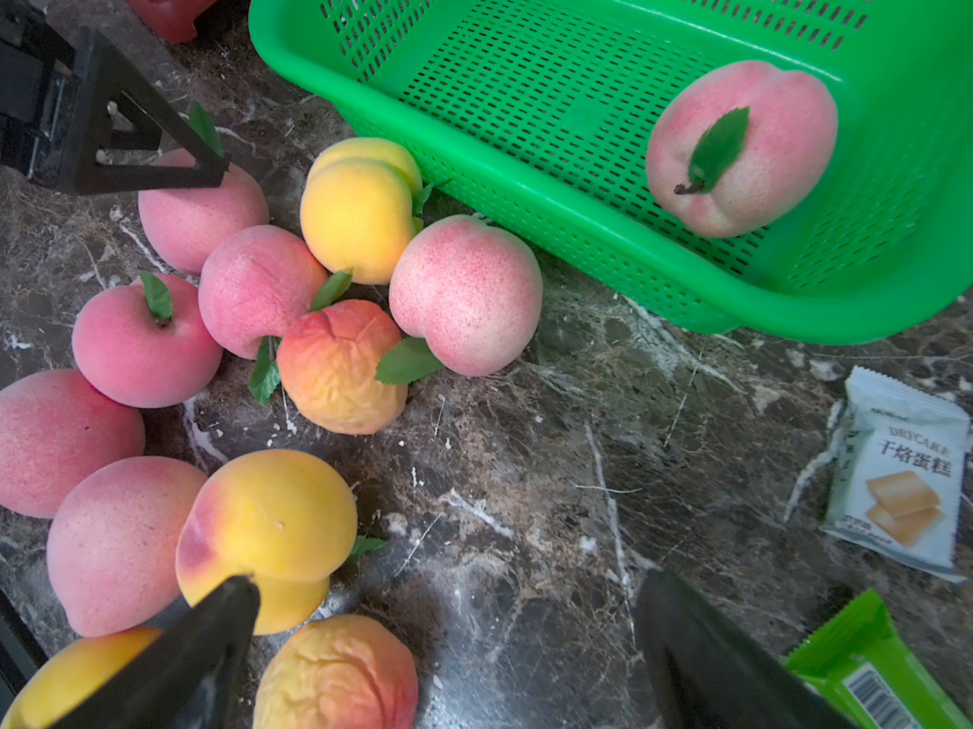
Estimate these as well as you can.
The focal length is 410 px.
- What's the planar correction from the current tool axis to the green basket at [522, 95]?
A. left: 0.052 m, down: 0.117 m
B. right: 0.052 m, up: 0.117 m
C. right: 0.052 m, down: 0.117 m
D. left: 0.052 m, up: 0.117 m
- B. right: 0.052 m, up: 0.117 m
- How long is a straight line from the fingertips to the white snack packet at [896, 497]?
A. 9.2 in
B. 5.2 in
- A. 9.2 in
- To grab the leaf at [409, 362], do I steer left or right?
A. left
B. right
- A. left
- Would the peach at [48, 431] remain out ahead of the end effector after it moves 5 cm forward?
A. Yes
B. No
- A. Yes
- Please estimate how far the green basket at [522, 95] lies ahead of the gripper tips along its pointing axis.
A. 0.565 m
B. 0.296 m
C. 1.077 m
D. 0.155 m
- B. 0.296 m
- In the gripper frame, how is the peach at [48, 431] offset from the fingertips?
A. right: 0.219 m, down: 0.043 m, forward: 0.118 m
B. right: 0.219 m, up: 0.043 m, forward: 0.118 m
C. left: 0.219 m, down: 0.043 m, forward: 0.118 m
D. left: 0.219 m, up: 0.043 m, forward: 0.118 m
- C. left: 0.219 m, down: 0.043 m, forward: 0.118 m
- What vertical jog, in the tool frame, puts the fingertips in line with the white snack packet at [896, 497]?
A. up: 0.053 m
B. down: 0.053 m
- B. down: 0.053 m
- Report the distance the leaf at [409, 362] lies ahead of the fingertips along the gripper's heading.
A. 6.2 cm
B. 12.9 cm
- B. 12.9 cm
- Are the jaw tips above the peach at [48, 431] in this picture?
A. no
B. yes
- A. no
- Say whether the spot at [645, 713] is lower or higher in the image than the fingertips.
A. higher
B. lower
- B. lower
